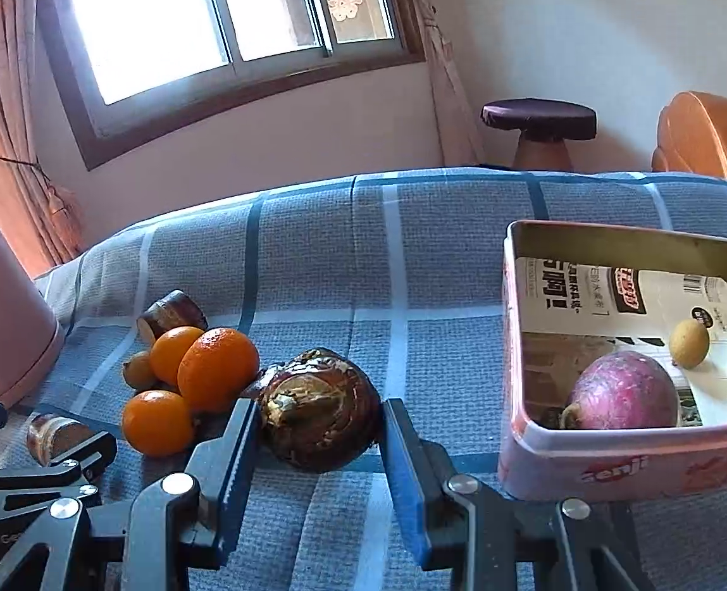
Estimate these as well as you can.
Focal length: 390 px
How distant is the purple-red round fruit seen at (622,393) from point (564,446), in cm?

It's about 3.2 cm.

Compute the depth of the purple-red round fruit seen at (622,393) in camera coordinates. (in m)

That's 0.113 m.

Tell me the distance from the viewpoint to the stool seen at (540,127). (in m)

I'd estimate 1.566 m.

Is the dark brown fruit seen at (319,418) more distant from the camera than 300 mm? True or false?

false

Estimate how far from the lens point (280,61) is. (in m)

The depth is 1.286 m.

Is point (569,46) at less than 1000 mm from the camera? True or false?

false

